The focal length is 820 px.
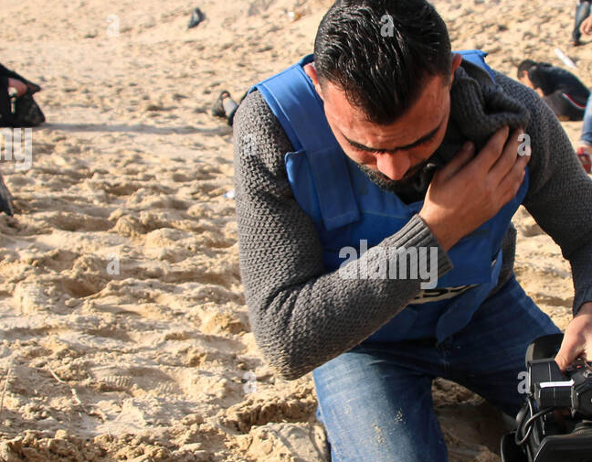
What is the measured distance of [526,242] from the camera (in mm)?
4003

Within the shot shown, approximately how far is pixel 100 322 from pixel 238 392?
687mm

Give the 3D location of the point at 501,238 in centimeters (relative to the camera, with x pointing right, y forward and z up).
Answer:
(52, 204, -2)

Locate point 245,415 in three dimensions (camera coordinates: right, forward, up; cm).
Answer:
(-15, 246, -55)

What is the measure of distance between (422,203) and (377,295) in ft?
0.90

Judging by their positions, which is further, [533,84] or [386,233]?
[533,84]

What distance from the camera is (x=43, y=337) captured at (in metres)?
2.91

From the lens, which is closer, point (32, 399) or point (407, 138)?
point (407, 138)

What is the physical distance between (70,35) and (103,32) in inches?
18.1

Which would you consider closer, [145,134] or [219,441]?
[219,441]

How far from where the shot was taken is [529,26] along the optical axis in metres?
9.02

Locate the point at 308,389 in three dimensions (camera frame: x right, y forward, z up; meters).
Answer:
(0.04, 2.58, -0.50)

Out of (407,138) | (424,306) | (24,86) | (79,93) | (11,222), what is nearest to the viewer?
(407,138)

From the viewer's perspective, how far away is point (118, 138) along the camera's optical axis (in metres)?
6.15

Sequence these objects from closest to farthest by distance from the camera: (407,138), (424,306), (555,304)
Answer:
(407,138), (424,306), (555,304)

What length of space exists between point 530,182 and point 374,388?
665mm

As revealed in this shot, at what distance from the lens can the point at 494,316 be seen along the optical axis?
2260 millimetres

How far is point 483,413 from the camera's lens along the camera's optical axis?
8.07 feet

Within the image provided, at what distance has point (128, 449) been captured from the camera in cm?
222

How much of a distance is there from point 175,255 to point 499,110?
2.12 m

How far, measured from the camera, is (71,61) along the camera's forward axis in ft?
32.7

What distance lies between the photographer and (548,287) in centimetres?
341

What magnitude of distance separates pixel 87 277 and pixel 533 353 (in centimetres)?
207
